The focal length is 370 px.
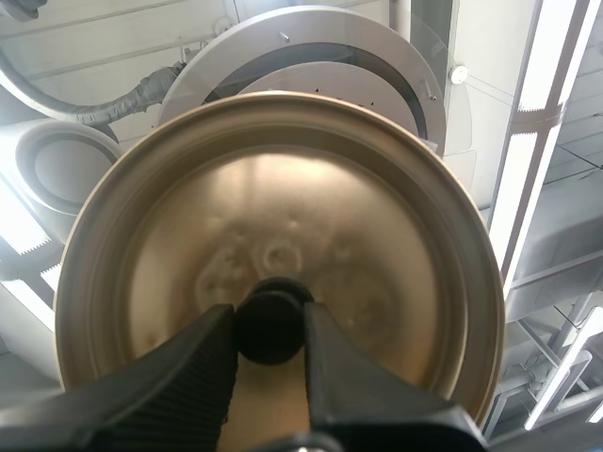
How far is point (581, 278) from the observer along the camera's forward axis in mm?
2369

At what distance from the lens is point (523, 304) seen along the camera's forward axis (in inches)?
93.98

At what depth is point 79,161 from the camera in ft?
3.619

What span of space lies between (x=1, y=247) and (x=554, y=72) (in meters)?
1.831

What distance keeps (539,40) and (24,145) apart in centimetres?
152.3

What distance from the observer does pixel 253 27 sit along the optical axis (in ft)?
3.060

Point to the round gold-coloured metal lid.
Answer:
(367, 245)

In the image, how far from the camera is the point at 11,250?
116.5 centimetres

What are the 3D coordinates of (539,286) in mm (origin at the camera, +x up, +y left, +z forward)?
(-391, -1462, 2297)

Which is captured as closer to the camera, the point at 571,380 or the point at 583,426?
the point at 571,380

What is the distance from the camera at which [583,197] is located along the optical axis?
84.93 inches

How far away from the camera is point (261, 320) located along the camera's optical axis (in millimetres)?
124

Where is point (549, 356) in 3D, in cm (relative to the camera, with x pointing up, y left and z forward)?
(-133.2, -244.5, 367.0)

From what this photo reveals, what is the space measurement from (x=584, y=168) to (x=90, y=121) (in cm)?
328.5

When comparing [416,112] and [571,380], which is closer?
[416,112]

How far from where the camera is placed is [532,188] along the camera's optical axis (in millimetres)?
1478

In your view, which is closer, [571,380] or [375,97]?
[375,97]

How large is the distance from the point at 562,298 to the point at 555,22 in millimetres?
2079
